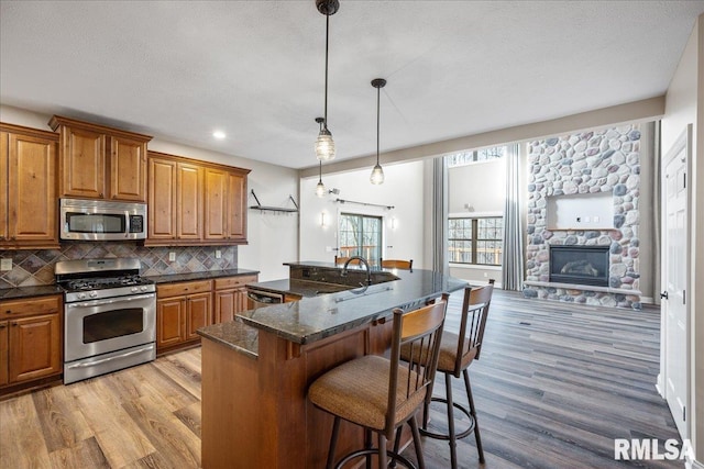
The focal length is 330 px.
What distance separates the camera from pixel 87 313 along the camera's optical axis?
3.17m

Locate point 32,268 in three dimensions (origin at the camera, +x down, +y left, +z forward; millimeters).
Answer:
(350, 3279, 3338)

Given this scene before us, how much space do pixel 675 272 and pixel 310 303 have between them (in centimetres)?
278

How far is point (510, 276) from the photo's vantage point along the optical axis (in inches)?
324

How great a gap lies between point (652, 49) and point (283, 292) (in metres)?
3.34

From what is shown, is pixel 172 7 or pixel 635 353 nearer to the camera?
pixel 172 7

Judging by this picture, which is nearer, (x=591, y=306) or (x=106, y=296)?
(x=106, y=296)

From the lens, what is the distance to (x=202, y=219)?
4336 mm

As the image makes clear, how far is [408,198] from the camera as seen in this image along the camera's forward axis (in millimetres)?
9227

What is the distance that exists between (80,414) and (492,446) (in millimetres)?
3138

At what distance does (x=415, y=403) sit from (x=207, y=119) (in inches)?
135

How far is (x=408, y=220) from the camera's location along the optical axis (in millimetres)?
9227

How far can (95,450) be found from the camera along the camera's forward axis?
2.17 metres

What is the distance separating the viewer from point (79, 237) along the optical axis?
3.29m

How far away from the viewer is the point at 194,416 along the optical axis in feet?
8.38

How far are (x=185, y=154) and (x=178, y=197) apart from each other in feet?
2.46

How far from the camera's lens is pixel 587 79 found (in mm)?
2633

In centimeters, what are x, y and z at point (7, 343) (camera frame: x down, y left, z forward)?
(94, 297, 280)

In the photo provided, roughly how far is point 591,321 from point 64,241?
24.5 feet

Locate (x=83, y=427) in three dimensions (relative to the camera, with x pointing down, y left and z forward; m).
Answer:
(1.43, 1.99, 2.41)

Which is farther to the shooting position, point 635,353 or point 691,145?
point 635,353

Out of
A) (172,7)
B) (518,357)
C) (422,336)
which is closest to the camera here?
(422,336)

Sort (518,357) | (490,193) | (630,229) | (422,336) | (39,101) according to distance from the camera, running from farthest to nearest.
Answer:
(490,193), (630,229), (518,357), (39,101), (422,336)
